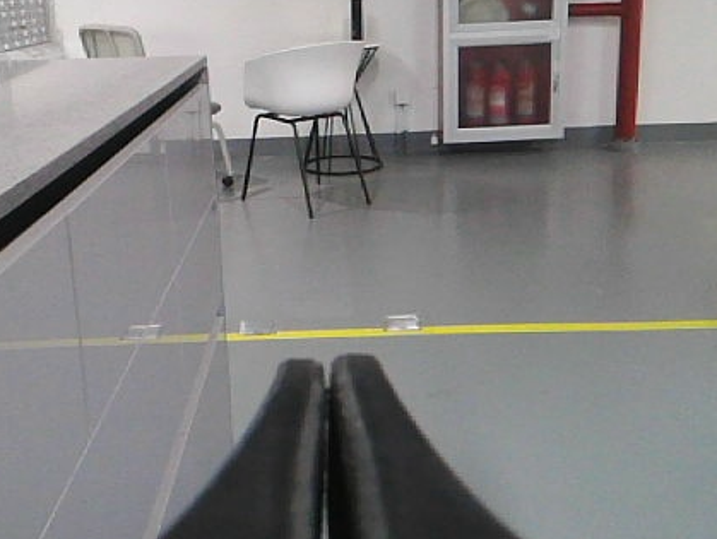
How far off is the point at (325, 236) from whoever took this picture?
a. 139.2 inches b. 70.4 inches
a. 139.2 inches
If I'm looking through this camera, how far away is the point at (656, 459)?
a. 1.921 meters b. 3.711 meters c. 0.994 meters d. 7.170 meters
a. 1.921 meters
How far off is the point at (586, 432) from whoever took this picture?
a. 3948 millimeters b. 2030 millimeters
b. 2030 millimeters
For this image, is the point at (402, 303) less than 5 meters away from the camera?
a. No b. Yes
b. Yes
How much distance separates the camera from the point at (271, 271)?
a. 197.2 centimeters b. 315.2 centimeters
b. 315.2 centimeters
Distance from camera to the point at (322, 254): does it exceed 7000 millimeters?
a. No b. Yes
a. No
